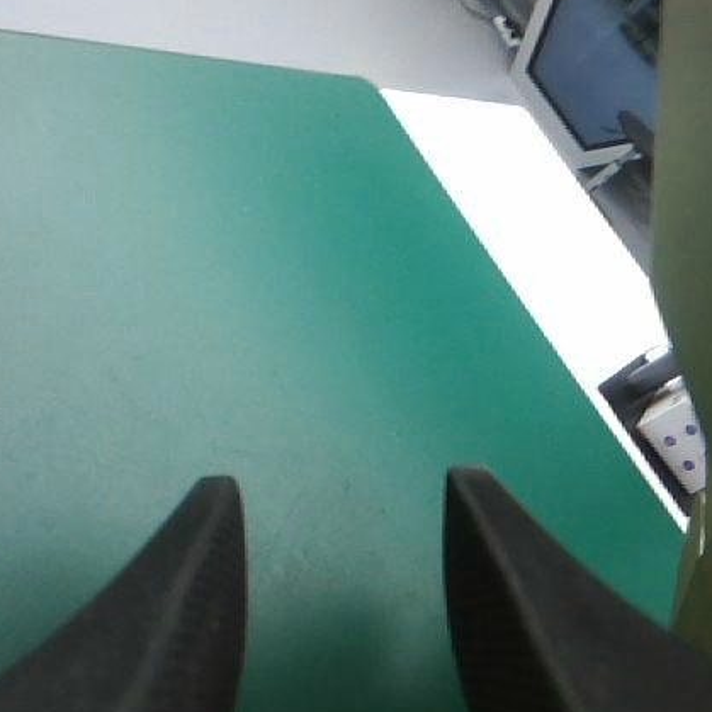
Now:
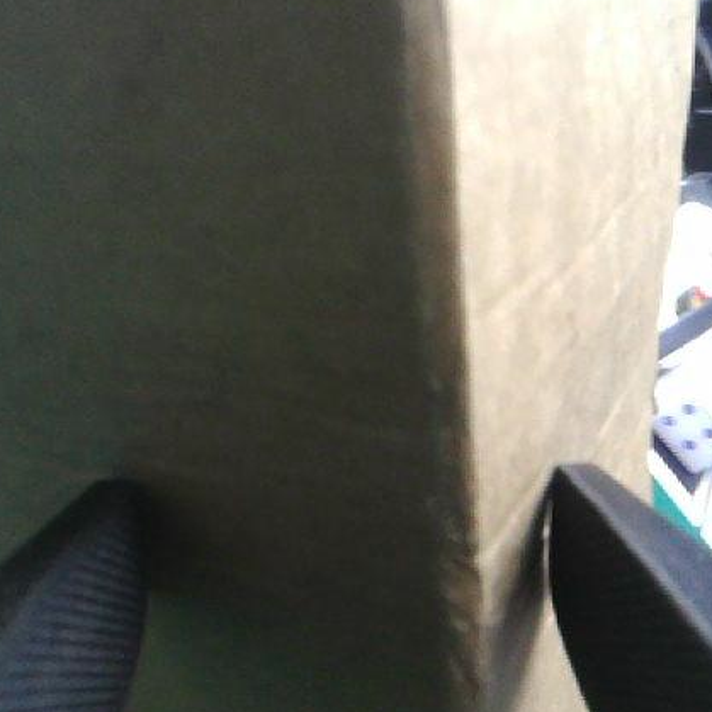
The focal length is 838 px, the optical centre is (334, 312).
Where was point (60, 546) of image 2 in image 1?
on the gripper
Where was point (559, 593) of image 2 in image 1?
on the gripper
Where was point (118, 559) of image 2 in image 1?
on the gripper
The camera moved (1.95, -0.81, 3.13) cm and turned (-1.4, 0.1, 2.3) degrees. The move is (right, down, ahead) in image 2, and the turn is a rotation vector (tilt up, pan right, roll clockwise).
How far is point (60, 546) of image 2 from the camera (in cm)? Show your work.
Match in image 1: it moves with the camera, so can't triangulate
Estimated depth ≈ 9.5 cm
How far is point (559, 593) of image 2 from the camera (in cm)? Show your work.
Match in image 1: it moves with the camera, so can't triangulate
Estimated depth ≈ 11.4 cm
